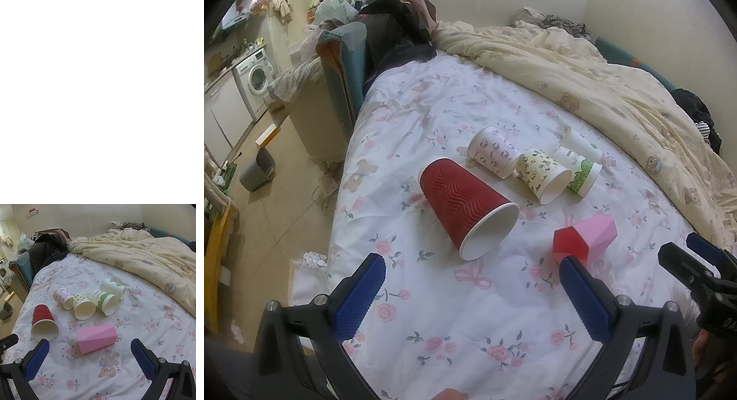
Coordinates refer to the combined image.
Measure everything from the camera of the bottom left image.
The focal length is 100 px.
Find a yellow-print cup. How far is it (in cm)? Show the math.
Location: (83, 308)
Opposite edges: (81, 294), (86, 319)
Size in pixels = sqrt((86 - 81)^2 + (319 - 294)^2) = 25 px
True size ≈ 8.2 cm
Depth = focal length * true size / size in pixels = 100 * 8.2 / 25 = 32.8 cm
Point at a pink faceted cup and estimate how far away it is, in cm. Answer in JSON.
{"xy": [96, 338], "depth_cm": 22.1}
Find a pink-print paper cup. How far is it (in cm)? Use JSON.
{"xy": [63, 297], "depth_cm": 33.5}
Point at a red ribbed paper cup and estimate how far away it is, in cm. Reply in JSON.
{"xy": [43, 320], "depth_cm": 24.8}
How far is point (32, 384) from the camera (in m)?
0.187
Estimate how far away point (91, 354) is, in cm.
24.7
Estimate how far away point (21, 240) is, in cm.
72.7
